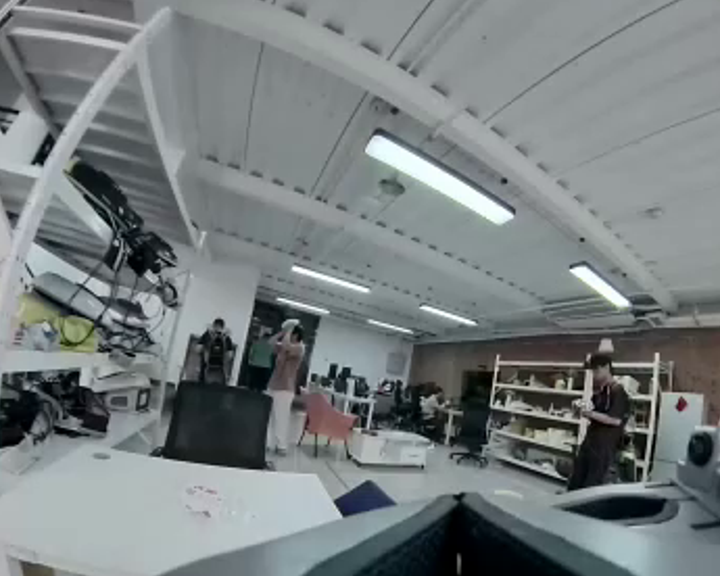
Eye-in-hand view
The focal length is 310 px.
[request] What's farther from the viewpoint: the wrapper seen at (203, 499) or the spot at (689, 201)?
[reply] the spot at (689, 201)
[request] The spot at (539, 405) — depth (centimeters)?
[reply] 412.0 centimeters
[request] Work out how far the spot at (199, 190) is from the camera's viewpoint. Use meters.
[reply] 3.945 meters
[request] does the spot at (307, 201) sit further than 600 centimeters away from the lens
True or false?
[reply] false
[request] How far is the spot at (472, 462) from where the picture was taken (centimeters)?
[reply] 439.4 centimeters
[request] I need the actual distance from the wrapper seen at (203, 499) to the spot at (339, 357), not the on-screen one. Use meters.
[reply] 5.202 meters
